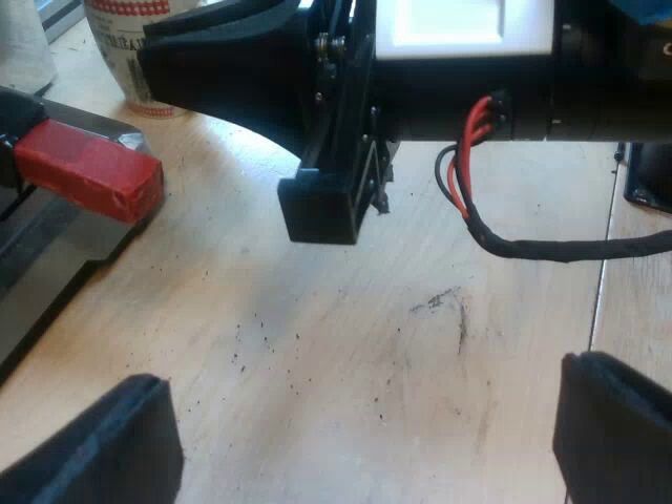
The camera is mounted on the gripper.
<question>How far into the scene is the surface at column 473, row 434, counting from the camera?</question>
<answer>About 32.8 centimetres.</answer>
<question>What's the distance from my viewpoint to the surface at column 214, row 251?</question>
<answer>Approximately 39.4 centimetres.</answer>
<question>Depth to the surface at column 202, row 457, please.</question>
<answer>It's 30.9 centimetres away.</answer>
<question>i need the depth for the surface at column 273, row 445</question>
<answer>Somewhere near 31.6 centimetres.</answer>
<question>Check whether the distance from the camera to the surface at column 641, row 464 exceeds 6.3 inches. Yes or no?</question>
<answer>No.</answer>
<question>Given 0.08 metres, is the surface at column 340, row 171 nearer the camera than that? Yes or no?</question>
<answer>No.</answer>
